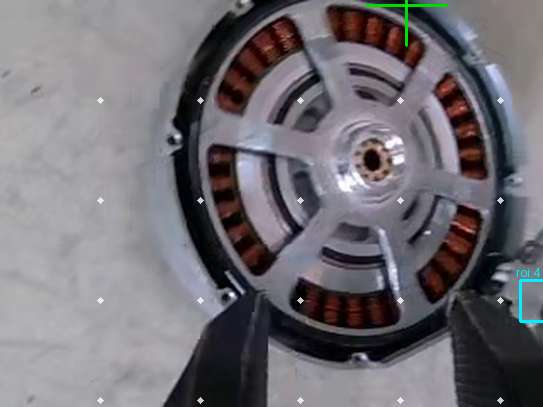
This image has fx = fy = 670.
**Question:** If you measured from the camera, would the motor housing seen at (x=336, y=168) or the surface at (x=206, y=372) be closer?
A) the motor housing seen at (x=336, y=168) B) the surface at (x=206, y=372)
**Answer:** B) the surface at (x=206, y=372)

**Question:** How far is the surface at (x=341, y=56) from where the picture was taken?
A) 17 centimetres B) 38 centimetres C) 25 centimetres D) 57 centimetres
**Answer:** A) 17 centimetres

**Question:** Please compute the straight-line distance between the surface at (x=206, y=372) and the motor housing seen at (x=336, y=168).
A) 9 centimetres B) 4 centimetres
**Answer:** A) 9 centimetres

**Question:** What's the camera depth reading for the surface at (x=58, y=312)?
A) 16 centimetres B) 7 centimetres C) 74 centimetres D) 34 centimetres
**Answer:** A) 16 centimetres

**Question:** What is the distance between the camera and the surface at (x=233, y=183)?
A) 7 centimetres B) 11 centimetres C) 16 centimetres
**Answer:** C) 16 centimetres

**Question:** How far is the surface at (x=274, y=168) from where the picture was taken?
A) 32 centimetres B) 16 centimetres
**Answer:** B) 16 centimetres

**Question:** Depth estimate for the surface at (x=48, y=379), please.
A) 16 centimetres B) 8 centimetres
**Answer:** A) 16 centimetres

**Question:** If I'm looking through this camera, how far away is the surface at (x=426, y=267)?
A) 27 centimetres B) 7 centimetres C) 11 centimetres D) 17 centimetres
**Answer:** D) 17 centimetres

